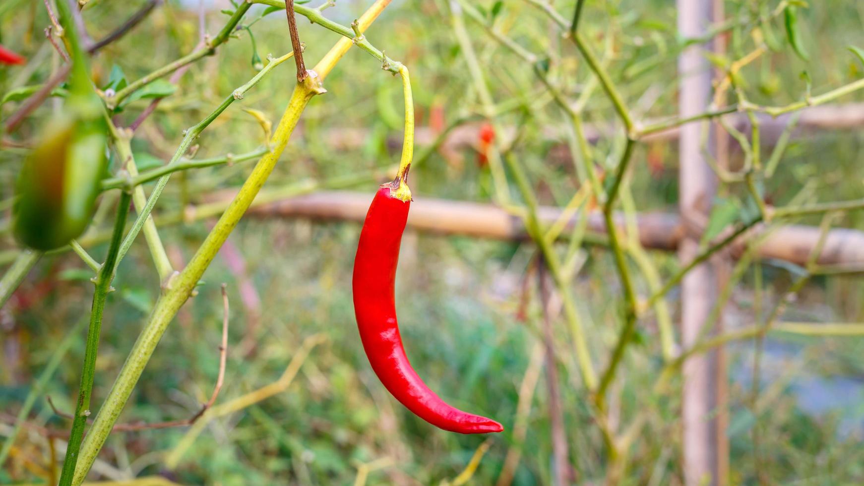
<question>Find the depth of the hanging red chili pepper seen at (383, 300). Answer in metres. Just the number.</question>
<answer>0.287</answer>
<question>From where this photo was taken, how far away is the chili pepper stem seen at (407, 142) (metres)? Just the number.</question>
<answer>0.261</answer>
<question>Which lies at the greater depth: the spot at pixel (78, 133) or the spot at pixel (385, 344)?</question>
<answer>spot at pixel (385, 344)</answer>
<question>What's the straight distance from the chili pepper stem seen at (407, 142) over to the hanging red chili pepper seen at (383, 300) (metres)? Just the number.</question>
<answer>0.060</answer>
<question>Please tell me the depth of the spot at pixel (47, 185) as seen from the camera. Answer in metres. Just the number.</question>
<answer>0.164</answer>
